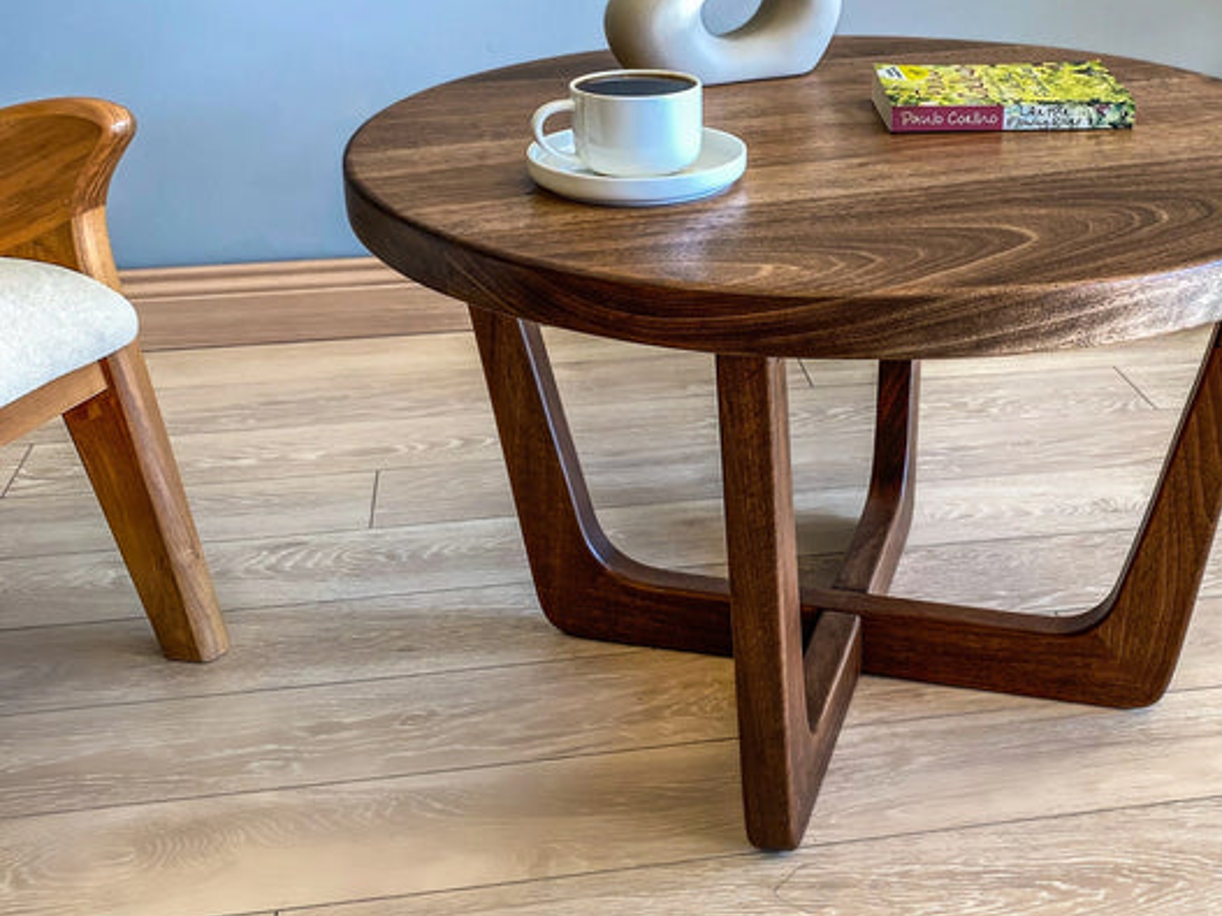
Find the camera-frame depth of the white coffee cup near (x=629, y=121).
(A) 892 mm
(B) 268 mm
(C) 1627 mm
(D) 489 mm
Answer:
C
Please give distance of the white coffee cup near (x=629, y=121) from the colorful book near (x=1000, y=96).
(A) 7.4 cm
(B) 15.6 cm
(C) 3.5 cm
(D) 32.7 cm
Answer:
D
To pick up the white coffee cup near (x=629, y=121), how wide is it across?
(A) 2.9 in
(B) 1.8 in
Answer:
A
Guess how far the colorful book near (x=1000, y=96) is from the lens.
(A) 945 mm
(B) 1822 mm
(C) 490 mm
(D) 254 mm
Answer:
B
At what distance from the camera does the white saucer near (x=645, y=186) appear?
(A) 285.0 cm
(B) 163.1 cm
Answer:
B
